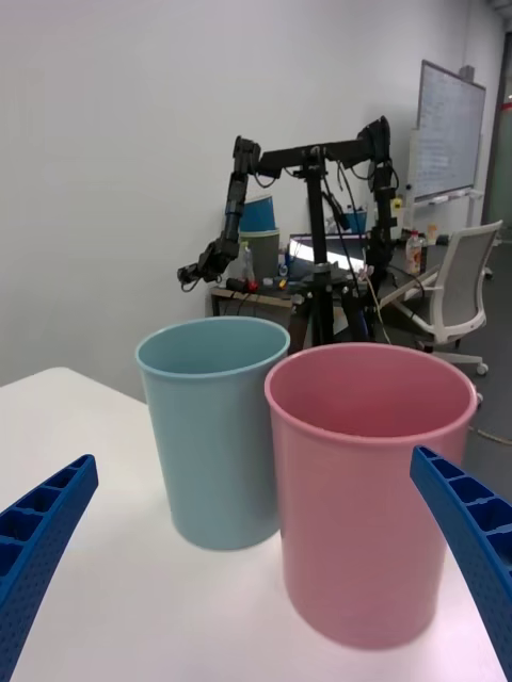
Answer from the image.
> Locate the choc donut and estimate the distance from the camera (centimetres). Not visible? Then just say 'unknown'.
unknown
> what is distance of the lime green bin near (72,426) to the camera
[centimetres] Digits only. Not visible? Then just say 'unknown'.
unknown
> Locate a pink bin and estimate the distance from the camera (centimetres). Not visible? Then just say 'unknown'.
(369,490), 28 cm
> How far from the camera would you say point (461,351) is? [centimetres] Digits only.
289
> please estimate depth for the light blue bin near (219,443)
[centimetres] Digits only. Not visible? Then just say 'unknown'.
40
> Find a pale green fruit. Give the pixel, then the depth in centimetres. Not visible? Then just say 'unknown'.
unknown
